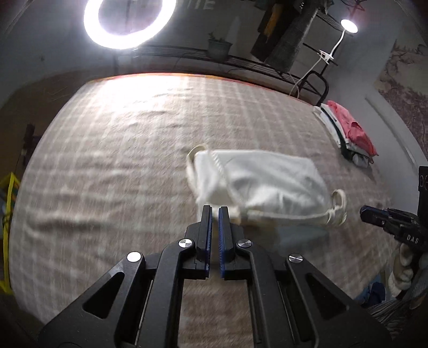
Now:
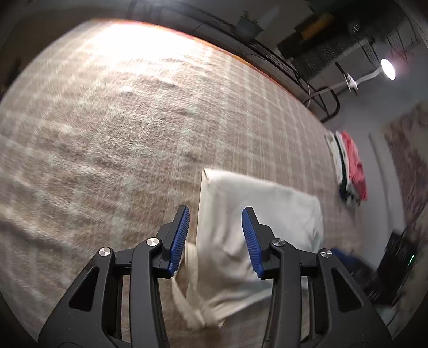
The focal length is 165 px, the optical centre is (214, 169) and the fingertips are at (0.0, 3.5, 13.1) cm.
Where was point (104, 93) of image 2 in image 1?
[118, 128]
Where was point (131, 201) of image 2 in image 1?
[148, 184]
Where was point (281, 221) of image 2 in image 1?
[267, 172]
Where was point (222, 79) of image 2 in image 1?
[200, 96]
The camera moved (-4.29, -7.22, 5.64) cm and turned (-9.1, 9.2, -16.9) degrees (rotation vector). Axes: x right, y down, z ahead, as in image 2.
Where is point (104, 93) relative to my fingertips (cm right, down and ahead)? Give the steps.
Same point in image 1: (118, 128)
Lens distortion: large, but it has little effect on this depth
With the camera's turn undone = (118, 128) rotated by (9.1, -9.2, 16.9) degrees = (94, 56)
Shift in y = 56 - 93 = -37 px
Pixels from centre = 56 - 169 = -113 px
Depth = (focal length × move down - pixels from centre × move ahead) / shift = (165 × (-7.22) - (-113) × 5.64) / (-37) = (-1191.3 - (-637.32)) / (-37) = -553.98 / (-37) = 15.0 cm
Right of the camera ≈ -13.3 cm
Down from the camera ≈ -9.1 cm
Offset = (right, down, depth) - fingertips = (-13.3, -9.1, 15.0) - (0.0, 3.5, 13.1) = (-13.3, -12.6, 1.9) cm
Would the fingertips close on that exact spot? no
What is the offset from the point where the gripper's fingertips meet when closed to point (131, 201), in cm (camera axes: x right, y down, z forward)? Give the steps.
Same point in image 1: (148, 184)
Lens distortion: large, but it has little effect on this depth
With the camera's turn undone = (148, 184) rotated by (9.1, -9.2, 16.9) degrees = (117, 132)
Shift in y = 132 - 201 = -69 px
Pixels from centre = 132 - 169 = -37 px
Depth = (focal length × move down - pixels from centre × move ahead) / shift = (165 × (-7.22) - (-37) × 5.64) / (-69) = (-1191.3 - (-208.68)) / (-69) = -982.62 / (-69) = 14.2 cm
Right of the camera ≈ -8.1 cm
Down from the camera ≈ 3.2 cm
Offset = (right, down, depth) - fingertips = (-8.1, 3.2, 14.2) - (0.0, 3.5, 13.1) = (-8.1, -0.3, 1.1) cm
Would the fingertips close on that exact spot? no
